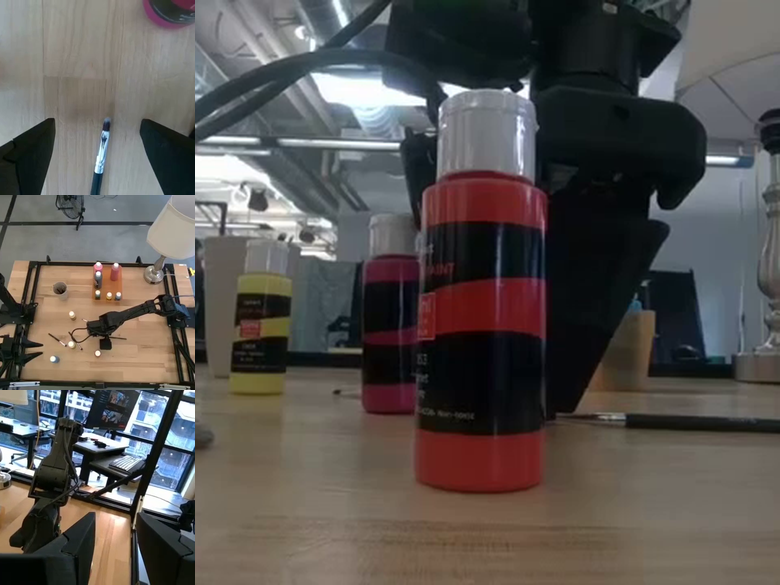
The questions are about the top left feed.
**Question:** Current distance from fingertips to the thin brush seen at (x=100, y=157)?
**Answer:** roughly 0.023 m

